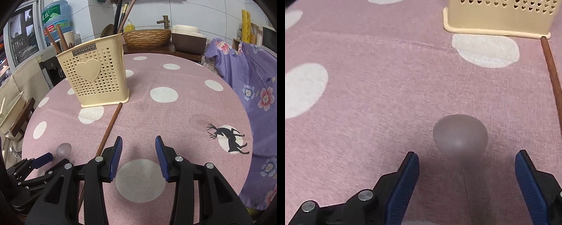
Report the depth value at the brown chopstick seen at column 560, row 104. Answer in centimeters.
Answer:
around 14.7 centimeters
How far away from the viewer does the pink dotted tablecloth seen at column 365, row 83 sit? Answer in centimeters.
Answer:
around 17.3 centimeters
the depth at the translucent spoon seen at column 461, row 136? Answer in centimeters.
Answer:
around 14.0 centimeters
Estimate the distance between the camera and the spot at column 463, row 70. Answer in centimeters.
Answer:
around 17.7 centimeters
